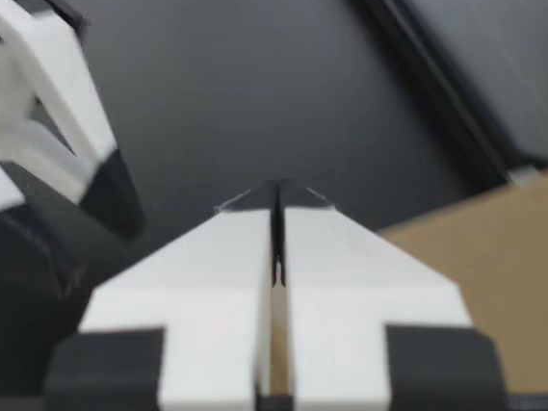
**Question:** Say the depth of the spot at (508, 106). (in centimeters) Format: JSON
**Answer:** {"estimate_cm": 34.9}

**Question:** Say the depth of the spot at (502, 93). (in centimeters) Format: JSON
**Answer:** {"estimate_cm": 35.2}

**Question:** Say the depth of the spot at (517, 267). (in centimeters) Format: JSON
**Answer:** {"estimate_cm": 20.3}

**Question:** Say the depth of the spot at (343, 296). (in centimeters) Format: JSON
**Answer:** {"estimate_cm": 6.6}

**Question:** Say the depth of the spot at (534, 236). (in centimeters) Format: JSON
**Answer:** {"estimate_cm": 20.9}

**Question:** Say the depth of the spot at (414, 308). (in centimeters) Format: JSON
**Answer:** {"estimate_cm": 6.5}

